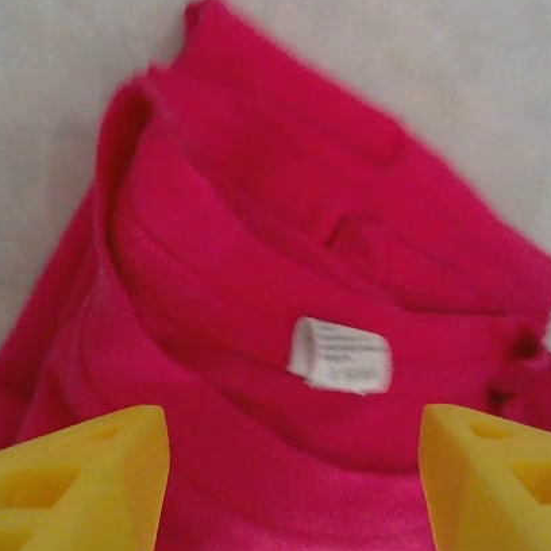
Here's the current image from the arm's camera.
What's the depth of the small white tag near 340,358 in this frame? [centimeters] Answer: Maybe 15.0 cm.
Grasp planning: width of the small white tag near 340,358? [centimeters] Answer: Somewhere near 1.8 cm.
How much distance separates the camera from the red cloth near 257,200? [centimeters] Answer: About 16.8 cm from the camera.
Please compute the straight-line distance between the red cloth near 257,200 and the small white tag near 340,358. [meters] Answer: 0.055 m
